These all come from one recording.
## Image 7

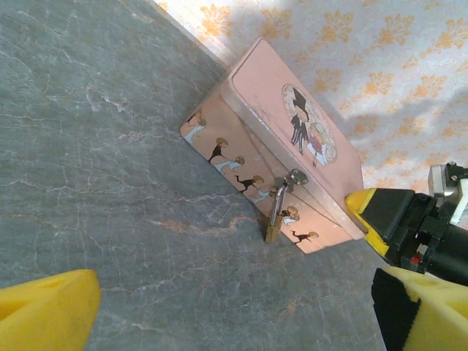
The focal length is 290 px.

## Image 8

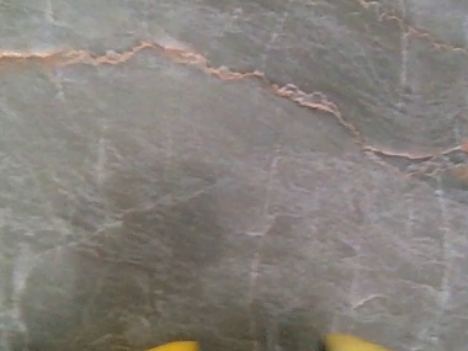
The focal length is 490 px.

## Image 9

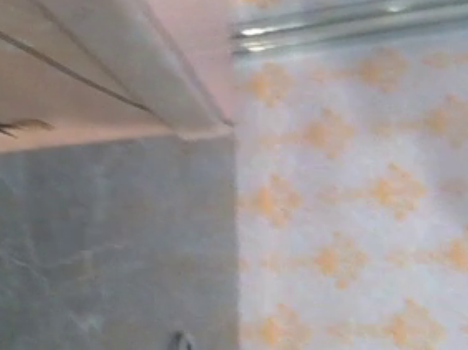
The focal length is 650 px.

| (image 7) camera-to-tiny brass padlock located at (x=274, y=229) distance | 332 mm |
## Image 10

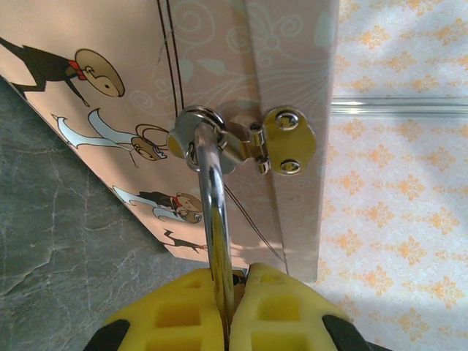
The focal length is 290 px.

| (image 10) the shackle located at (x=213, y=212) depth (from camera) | 57 mm |
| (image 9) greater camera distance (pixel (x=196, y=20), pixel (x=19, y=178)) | pixel (x=19, y=178) |
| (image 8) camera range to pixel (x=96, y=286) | 92 mm |
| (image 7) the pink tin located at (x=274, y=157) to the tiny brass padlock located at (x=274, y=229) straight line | 88 mm |
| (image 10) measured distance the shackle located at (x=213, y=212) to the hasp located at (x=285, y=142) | 26 mm |
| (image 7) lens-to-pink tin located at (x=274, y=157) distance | 299 mm |
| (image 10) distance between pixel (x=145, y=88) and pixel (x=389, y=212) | 696 mm |
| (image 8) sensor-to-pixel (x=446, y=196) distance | 107 mm |
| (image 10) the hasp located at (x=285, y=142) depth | 69 mm |
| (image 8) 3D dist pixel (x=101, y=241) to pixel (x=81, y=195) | 9 mm |
